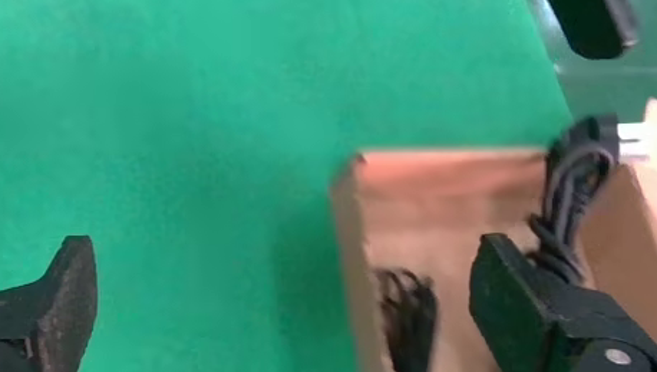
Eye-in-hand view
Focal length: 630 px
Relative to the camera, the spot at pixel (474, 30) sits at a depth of 0.51 meters.
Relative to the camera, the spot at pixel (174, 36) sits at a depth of 0.42 meters.
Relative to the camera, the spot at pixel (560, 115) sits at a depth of 0.50 meters.
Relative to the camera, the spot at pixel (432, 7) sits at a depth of 0.51 meters.
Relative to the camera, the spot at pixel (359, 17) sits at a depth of 0.48 meters.
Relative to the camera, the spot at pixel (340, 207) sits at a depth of 0.38 meters.
